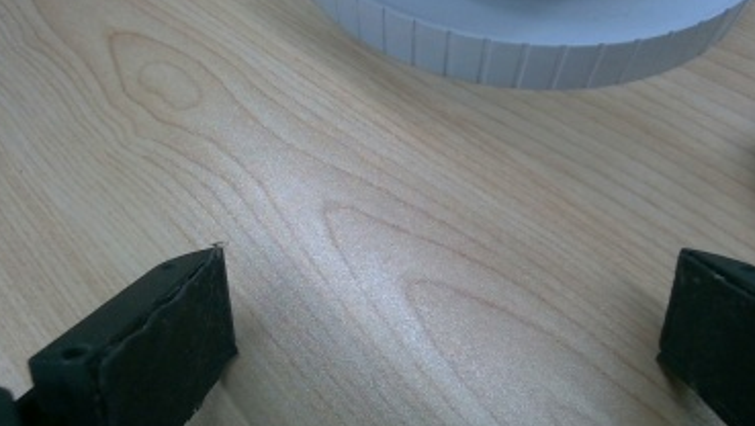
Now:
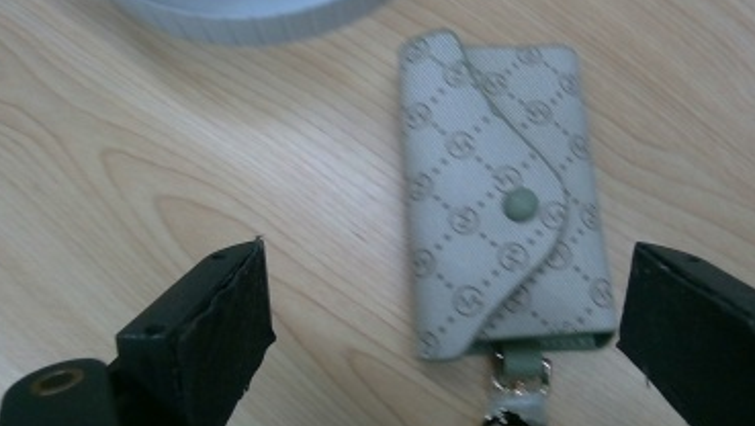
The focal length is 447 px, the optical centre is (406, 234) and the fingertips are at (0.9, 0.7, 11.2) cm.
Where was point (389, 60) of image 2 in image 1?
[729, 120]
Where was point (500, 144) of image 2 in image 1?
out of view
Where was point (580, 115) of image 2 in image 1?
out of view
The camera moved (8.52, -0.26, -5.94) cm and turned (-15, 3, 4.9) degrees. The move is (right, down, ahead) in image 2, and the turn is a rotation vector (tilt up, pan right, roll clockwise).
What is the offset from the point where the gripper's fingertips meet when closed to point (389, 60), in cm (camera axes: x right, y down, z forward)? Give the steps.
Same point in image 1: (729, 120)
Lens distortion: small
Corrected for the turn = (729, 120) rotated by (15, -3, -4.9) degrees = (713, -40)
Shift in x = 713 - 389 = 324 px
Pixels from centre = 713 - 406 = 307 px
Depth = (focal length * move right - pixels from centre * move ahead) / shift = (447 * 8.52 - 307 * (-5.94)) / 324 = (3808.44 - (-1823.58)) / 324 = 5632.02 / 324 = 17.4 cm
Right of the camera = (x - centre x) * depth / focal length = (389 - 406) * 17.4 / 447 = -0.7 cm
Down from the camera = (y - centre y) * depth / focal length = (60 - 234) * 17.4 / 447 = -6.8 cm
From the fingertips = (right, down, depth) - fingertips = (-0.7, -6.8, 17.4) - (0.9, 0.7, 11.2) = (-1.6, -7.5, 6.2) cm
Between the fingers? no
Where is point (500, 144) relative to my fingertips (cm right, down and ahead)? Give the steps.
Same point in image 1: out of view, so can't triangulate
Depth: about 13.8 cm
Right of the camera = (x - centre x) * depth / focal length = (500 - 406) * 13.8 / 447 = 2.9 cm
Down from the camera = (y - centre y) * depth / focal length = (144 - 234) * 13.8 / 447 = -2.8 cm
From the fingertips = (right, down, depth) - fingertips = (2.9, -2.8, 13.8) - (0.9, 0.7, 11.2) = (2.0, -3.5, 2.6) cm
Between the fingers? no
